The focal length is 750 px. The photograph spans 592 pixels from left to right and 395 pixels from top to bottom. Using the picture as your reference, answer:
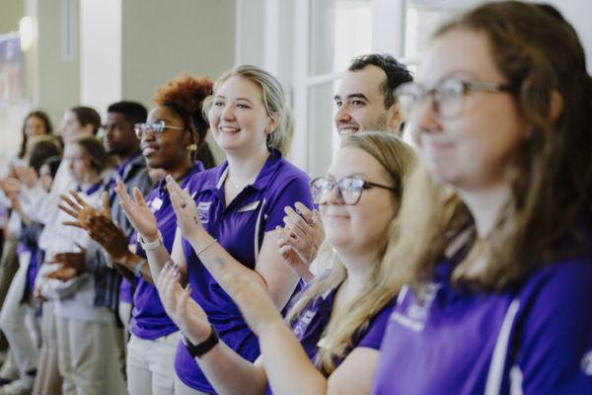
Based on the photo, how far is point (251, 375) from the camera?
1554 mm

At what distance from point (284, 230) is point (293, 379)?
59 centimetres

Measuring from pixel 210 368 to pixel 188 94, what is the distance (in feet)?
5.36

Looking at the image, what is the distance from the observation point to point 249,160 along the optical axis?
2.31 meters

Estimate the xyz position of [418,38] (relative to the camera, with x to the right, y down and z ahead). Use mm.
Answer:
(445, -578, 2707)

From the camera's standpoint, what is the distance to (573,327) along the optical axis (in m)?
0.81

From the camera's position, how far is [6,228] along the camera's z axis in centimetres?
466

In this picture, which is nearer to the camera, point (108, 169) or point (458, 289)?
point (458, 289)

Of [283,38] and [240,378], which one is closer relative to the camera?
[240,378]

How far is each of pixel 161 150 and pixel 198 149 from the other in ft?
0.77

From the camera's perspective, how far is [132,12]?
439 cm

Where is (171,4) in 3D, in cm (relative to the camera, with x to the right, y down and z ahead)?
(-74, -114, 443)

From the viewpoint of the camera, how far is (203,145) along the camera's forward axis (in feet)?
10.3

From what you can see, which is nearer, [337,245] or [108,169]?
[337,245]

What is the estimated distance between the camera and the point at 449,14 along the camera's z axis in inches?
40.2

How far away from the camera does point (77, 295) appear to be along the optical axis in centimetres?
353

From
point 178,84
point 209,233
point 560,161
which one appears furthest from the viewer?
point 178,84

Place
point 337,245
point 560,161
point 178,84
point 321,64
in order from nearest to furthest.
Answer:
1. point 560,161
2. point 337,245
3. point 178,84
4. point 321,64

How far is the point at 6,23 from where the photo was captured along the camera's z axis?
748 cm

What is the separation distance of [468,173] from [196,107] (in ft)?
7.06

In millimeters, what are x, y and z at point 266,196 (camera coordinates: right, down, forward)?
(-85, -4, 2174)

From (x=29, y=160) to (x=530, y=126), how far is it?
4.40m

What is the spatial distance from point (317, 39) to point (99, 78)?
1874 mm
